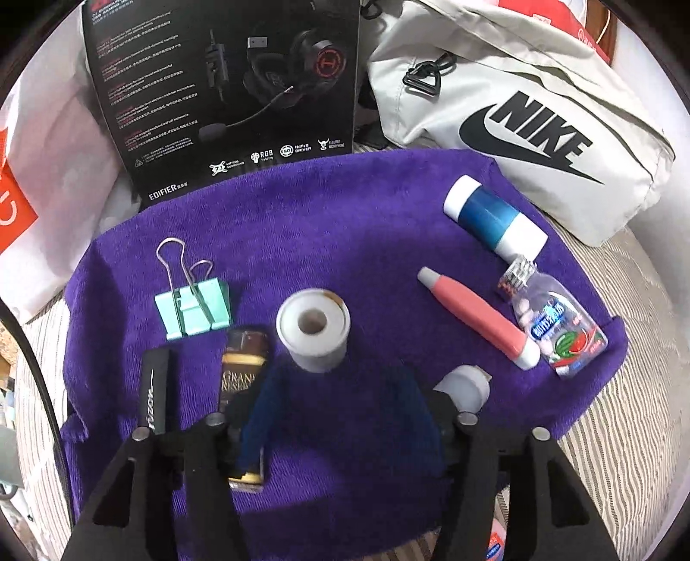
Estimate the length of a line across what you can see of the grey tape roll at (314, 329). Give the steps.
Physical span ≈ 2.9 cm
Edge pixels: (286, 348), (347, 309)
Span in pixels = √((347 - 286)² + (348 - 309)²) = 72 px
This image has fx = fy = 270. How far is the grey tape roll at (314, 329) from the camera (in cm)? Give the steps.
Depth = focal length × physical span / span in pixels = 270 × 2.9 / 72 = 10.9 cm
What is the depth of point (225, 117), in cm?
15.7
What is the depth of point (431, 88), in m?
0.161
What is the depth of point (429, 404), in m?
0.082
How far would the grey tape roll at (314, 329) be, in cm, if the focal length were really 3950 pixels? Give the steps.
Depth = focal length × physical span / span in pixels = 3950 × 2.9 / 72 = 159.1 cm
